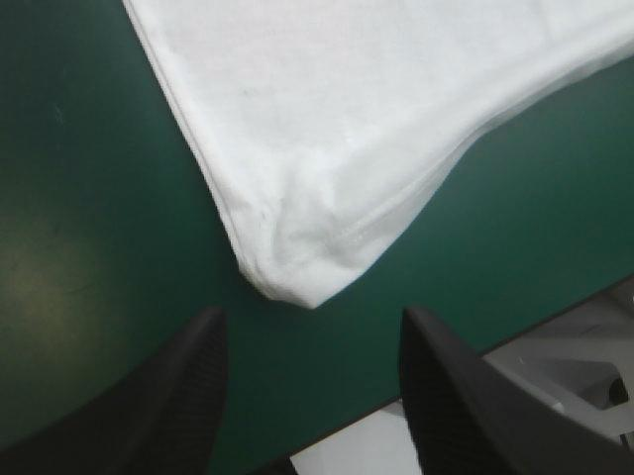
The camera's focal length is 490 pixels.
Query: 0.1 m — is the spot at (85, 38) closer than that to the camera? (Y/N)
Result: N
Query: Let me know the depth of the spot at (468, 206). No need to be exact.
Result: 0.21 m
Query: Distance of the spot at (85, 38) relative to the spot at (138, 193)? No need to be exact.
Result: 0.06 m
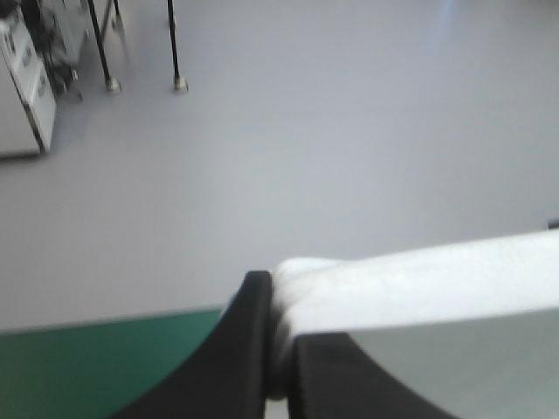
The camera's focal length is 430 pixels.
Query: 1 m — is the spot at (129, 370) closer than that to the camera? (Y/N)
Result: Y
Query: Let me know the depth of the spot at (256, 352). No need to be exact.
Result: 0.08 m
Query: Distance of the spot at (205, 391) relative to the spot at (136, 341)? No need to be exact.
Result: 0.44 m
